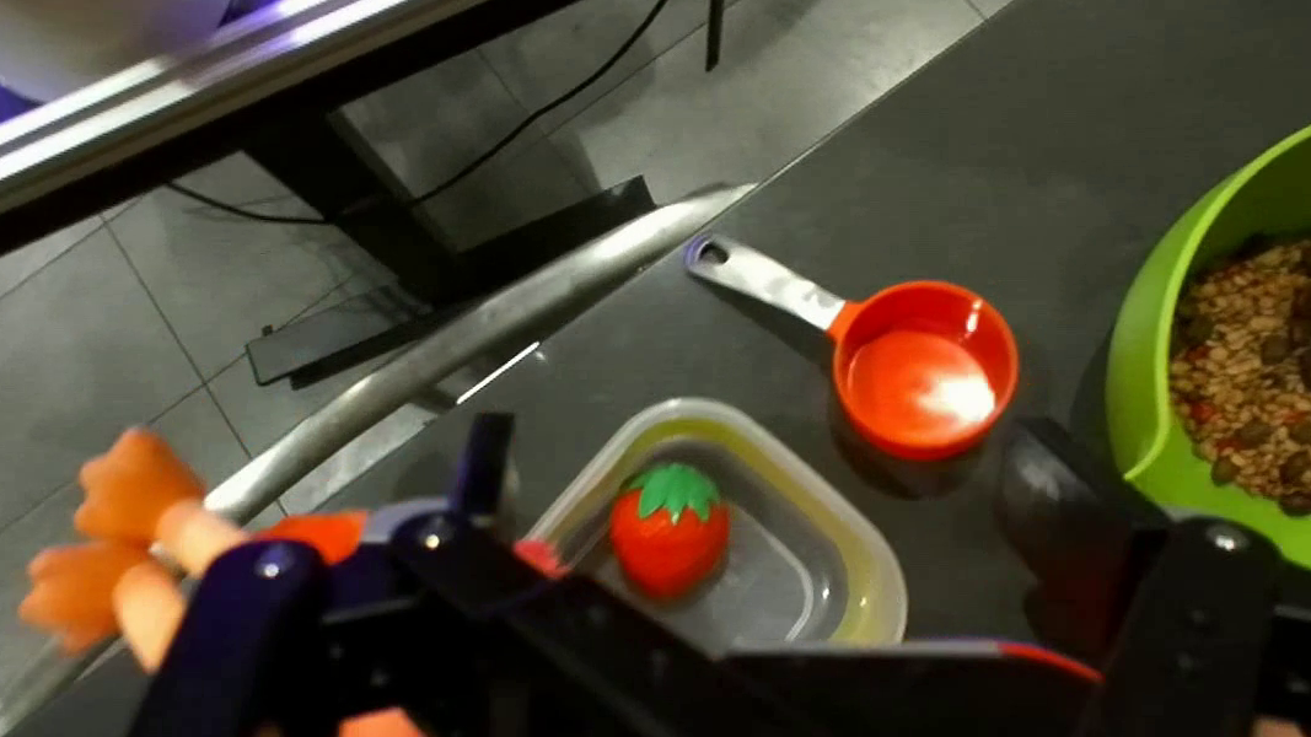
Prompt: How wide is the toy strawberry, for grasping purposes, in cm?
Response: 4.4 cm.

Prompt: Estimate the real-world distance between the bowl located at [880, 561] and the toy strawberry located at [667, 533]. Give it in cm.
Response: 7.1 cm.

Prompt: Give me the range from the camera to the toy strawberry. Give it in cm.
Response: 31.4 cm.

